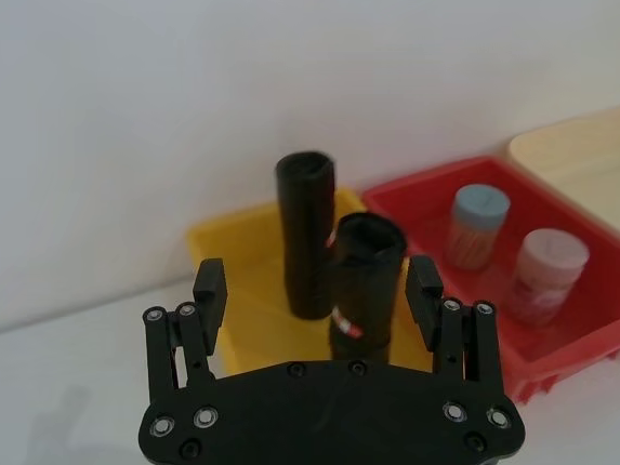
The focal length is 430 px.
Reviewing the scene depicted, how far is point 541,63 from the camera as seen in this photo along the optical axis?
47.8 centimetres

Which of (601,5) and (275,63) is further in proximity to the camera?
(601,5)

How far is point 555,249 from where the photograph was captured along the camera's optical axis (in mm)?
365

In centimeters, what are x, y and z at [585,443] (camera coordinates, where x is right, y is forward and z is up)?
(21.0, 32.5, -16.1)

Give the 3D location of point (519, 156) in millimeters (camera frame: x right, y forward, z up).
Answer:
(264, 536, 96)

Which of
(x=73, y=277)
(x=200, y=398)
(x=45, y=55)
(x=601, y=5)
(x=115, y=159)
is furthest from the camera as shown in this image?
(x=601, y=5)

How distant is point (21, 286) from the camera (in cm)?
37.6

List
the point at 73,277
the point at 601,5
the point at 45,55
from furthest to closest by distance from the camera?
the point at 601,5
the point at 73,277
the point at 45,55

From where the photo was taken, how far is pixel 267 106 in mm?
368

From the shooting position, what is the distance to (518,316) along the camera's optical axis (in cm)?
40.2

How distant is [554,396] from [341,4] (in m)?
0.37

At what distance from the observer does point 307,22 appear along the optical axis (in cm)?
34.2

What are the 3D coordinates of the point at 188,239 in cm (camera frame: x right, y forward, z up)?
(-11.9, 41.6, -0.7)

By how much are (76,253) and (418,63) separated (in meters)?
0.37

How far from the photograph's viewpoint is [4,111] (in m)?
0.28

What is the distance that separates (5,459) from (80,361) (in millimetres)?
87

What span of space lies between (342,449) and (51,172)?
31.8 cm

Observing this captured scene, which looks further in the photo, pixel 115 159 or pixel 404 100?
pixel 404 100

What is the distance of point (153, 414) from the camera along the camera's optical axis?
0.348 feet

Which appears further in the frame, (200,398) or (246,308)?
(246,308)

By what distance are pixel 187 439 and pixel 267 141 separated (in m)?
0.32

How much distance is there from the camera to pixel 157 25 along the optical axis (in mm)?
294

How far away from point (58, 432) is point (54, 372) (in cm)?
5.9
